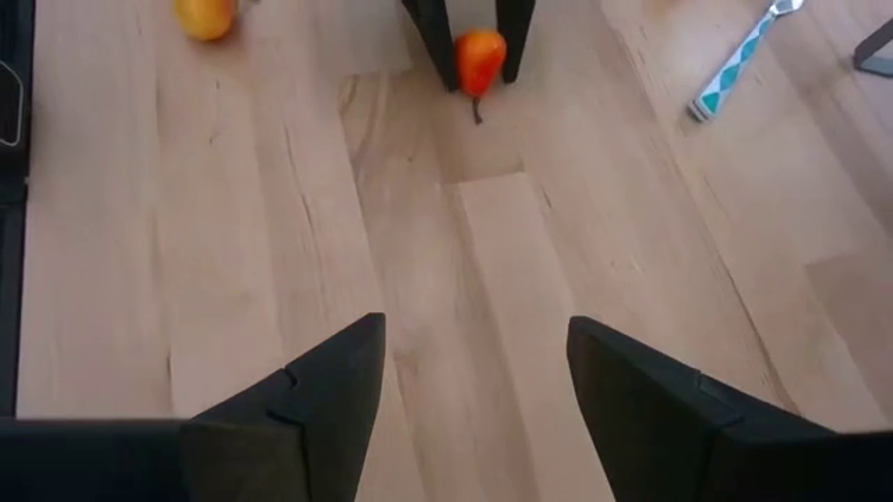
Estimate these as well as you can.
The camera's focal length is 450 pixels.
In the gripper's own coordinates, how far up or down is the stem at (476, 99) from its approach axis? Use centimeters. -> The gripper should go 4.7cm up.
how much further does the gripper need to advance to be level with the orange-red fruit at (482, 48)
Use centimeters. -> Around 16.9cm forward.
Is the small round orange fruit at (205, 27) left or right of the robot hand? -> Should be left.
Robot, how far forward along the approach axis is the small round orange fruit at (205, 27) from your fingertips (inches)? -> 6.7in in the pointing direction.
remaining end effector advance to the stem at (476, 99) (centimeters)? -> 17.6cm or so.
